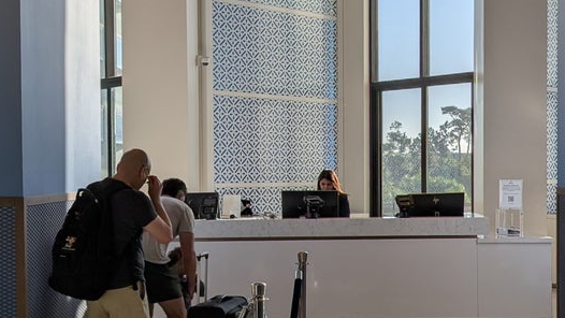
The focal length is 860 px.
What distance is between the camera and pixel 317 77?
13.1 meters

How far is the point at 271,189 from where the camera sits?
12.4 m

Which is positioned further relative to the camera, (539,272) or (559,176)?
(539,272)

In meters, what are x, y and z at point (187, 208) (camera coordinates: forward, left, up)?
(6.02, 0.65, -0.35)

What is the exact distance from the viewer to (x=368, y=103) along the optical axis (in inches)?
523

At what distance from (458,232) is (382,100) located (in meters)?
5.70

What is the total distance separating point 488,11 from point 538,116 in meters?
1.41

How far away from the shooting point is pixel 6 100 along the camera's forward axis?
4.99 m

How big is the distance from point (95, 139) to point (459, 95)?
7118 mm

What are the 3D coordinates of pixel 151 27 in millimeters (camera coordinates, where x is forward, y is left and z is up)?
(10635, 1553, 1575)

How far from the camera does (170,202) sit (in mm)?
5945

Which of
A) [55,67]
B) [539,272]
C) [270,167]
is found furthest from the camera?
[270,167]

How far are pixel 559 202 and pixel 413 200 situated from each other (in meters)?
1.89

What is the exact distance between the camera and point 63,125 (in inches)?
225

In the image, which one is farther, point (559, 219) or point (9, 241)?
point (559, 219)

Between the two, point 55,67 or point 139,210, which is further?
point 55,67

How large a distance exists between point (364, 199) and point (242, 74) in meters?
2.81

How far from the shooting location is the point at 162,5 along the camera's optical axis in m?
10.6

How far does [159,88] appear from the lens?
1059 centimetres

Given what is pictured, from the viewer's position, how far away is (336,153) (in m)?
13.3

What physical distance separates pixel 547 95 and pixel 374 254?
13.2ft

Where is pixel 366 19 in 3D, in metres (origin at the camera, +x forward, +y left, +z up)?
(13.22, -1.30, 2.12)

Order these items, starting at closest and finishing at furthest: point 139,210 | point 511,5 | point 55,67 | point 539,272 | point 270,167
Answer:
point 139,210, point 55,67, point 539,272, point 511,5, point 270,167
